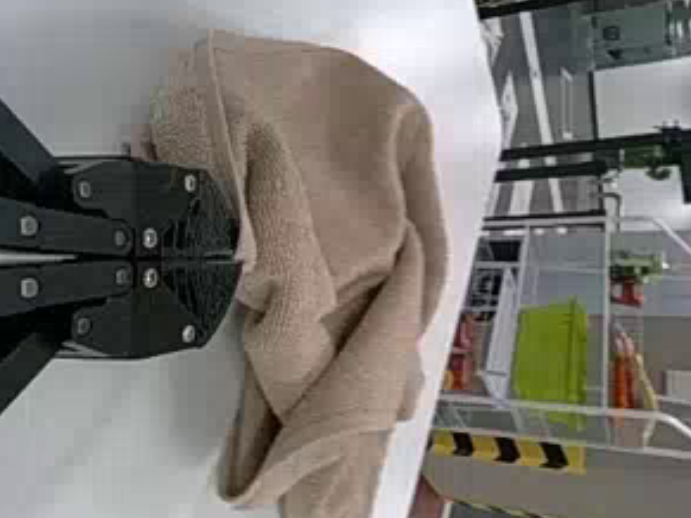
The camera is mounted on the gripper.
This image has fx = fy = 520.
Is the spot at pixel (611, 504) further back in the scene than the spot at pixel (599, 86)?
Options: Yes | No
No
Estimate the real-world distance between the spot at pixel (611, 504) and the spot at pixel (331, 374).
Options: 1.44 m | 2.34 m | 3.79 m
2.34 m
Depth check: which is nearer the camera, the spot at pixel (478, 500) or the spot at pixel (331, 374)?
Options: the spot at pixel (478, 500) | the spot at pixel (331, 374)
the spot at pixel (331, 374)
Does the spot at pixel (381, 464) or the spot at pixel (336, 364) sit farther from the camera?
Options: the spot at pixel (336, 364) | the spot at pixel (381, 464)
the spot at pixel (381, 464)
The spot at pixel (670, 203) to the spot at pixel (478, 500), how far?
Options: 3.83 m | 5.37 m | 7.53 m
7.53 m
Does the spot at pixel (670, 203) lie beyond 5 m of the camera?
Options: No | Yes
Yes
